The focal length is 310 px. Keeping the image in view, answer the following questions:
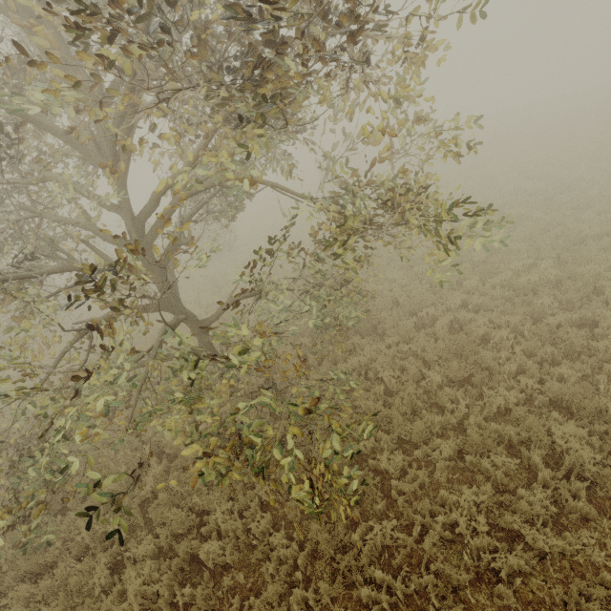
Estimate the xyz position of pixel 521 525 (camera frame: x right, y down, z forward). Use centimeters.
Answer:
(332, 337, 468)

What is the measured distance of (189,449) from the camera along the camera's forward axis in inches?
133

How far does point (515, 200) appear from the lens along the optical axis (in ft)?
47.0

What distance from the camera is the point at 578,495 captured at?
16.5ft

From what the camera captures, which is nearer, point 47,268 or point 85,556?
point 47,268

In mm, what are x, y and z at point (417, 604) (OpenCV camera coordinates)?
(1672, 4462, 4555)

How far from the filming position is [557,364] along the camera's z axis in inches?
285

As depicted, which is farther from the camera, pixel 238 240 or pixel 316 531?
pixel 238 240

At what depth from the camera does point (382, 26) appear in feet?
10.6

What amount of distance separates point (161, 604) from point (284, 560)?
2.22 m

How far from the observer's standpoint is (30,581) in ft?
20.9

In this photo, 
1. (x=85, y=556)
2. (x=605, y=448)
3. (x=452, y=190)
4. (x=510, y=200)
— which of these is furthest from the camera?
(x=452, y=190)

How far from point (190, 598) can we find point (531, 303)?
10.7 m

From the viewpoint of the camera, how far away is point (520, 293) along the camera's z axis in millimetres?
9445

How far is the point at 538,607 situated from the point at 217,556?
199 inches

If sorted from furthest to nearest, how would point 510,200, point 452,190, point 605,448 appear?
point 452,190 → point 510,200 → point 605,448

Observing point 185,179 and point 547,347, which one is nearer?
point 185,179

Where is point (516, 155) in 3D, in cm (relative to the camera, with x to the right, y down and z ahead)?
(1434, -1020, 2072)

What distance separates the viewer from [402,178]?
16.9 ft

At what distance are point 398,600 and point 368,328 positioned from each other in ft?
21.6

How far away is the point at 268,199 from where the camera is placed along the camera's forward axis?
104 ft

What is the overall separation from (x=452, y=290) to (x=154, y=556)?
34.1 ft

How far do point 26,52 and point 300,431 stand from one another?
4.01 meters
